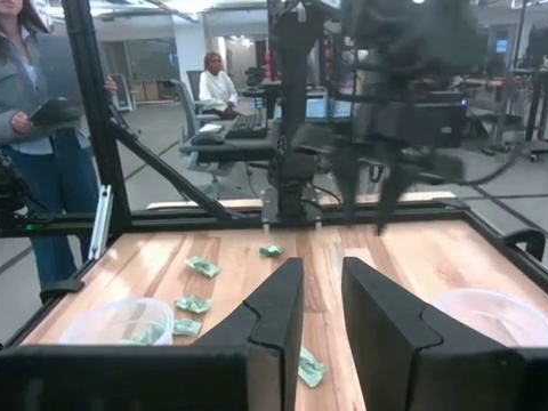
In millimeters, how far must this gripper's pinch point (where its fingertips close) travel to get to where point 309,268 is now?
529

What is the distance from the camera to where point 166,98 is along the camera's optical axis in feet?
13.741

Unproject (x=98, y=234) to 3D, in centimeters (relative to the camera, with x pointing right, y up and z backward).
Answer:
(-34.5, -5.7, -74.1)

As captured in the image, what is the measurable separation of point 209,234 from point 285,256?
19.2 cm

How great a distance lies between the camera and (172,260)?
2.244 feet

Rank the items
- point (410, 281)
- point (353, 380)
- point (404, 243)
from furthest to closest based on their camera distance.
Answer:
point (404, 243)
point (410, 281)
point (353, 380)

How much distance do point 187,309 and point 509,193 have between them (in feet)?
12.474

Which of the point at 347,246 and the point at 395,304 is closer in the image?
the point at 395,304

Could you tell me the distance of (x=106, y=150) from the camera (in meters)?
0.749

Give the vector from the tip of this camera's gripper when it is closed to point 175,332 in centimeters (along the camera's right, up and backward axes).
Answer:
(-14.4, -14.8, -38.2)

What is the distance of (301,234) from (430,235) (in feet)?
0.840

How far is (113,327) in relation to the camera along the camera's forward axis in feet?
1.684

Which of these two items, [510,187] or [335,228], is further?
[510,187]

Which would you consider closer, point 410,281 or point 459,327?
point 459,327

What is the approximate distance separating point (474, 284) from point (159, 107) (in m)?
4.196

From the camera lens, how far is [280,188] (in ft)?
2.535

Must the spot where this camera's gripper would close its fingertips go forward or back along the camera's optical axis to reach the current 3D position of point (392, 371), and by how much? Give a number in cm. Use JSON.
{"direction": "back", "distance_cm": 4.0}

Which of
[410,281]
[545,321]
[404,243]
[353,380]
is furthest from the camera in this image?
[404,243]

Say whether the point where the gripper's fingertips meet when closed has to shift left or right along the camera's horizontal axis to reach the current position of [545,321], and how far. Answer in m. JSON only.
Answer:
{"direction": "right", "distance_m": 0.244}

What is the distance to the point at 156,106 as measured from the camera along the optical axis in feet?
13.890

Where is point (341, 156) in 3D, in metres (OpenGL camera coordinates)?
(0.071, 0.051, -0.386)

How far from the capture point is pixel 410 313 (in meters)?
0.069

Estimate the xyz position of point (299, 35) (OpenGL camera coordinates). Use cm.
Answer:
(4.2, 27.3, -59.6)

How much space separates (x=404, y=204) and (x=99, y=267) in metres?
0.654

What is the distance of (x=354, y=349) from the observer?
0.301 ft

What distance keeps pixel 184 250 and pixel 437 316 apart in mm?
687

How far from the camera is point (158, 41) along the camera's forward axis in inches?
156.60
